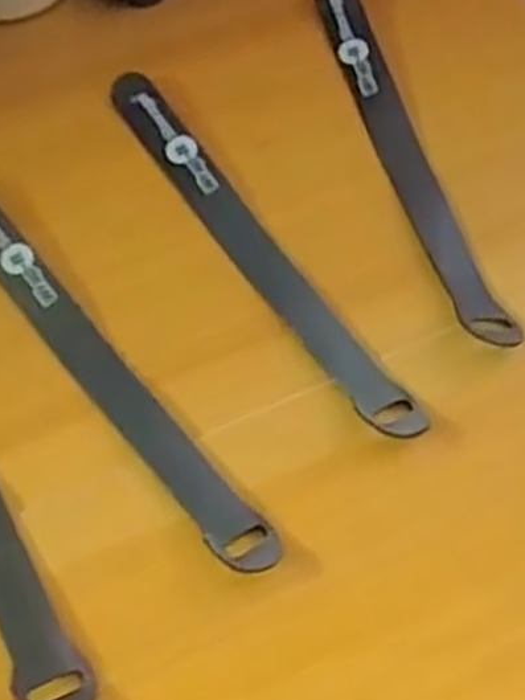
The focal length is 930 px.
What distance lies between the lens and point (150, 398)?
0.34 meters

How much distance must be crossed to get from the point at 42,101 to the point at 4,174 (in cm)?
4.2

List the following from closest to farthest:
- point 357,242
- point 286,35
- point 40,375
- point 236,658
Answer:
1. point 236,658
2. point 40,375
3. point 357,242
4. point 286,35

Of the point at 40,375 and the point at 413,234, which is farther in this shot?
the point at 413,234

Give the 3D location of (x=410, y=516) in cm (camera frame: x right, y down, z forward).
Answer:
(5.2, 5.9, 32.7)

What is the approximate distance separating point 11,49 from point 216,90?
0.09m

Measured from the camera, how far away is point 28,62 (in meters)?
0.41

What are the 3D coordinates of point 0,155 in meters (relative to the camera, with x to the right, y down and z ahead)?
(-0.108, -0.080, 0.381)

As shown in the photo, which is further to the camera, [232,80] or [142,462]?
[232,80]

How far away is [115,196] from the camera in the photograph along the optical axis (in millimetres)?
381

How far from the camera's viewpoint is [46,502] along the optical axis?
1.045ft

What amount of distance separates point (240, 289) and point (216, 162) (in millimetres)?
60

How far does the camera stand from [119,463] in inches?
12.86

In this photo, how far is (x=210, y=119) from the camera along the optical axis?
401 mm

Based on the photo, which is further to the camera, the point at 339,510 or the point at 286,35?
the point at 286,35

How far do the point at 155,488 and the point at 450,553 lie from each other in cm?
10.5

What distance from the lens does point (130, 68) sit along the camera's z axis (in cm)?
40.8

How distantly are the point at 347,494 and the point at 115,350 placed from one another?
10.2 cm

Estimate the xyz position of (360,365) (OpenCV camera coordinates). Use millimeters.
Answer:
(37, 6, 355)

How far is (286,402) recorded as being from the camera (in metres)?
0.35

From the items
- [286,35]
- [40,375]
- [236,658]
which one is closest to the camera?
[236,658]

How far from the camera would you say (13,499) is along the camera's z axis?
31.9 centimetres

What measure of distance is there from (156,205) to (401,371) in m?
0.12
